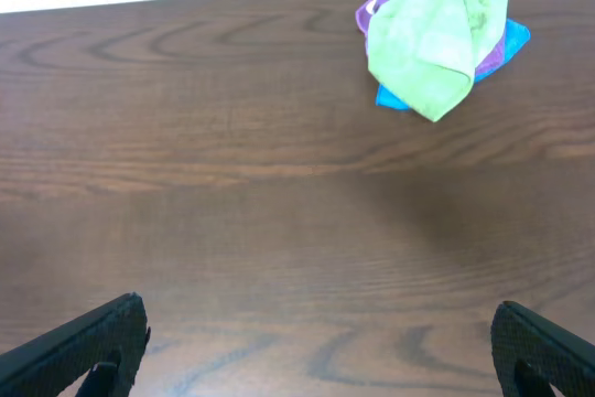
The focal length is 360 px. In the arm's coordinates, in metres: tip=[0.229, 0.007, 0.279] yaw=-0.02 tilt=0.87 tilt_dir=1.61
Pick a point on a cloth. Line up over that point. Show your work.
Cloth: pixel (433, 36)
Where the gripper would land: (337, 356)
Error right in the image ~ 0.125 m
Error up in the image ~ 0.359 m
Image right, in the arm's axes = (cos(yaw), sin(yaw)) = (cos(-0.02), sin(-0.02)) = (1.000, -0.020)
Image up, in the arm's axes = (-sin(yaw), cos(yaw)) = (0.020, 1.000)
Move = error right * image right + error up * image up = 0.125 * (1.000, -0.020) + 0.359 * (0.020, 1.000) = (0.132, 0.356) m
Target = tip + move = (0.229, 0.007) + (0.132, 0.356) = (0.361, 0.363) m
Distance to move = sqrt(0.132**2 + 0.356**2) = 0.380 m
Lined up before moving (within 0.02 m)? 0.380 >= 0.02, so no
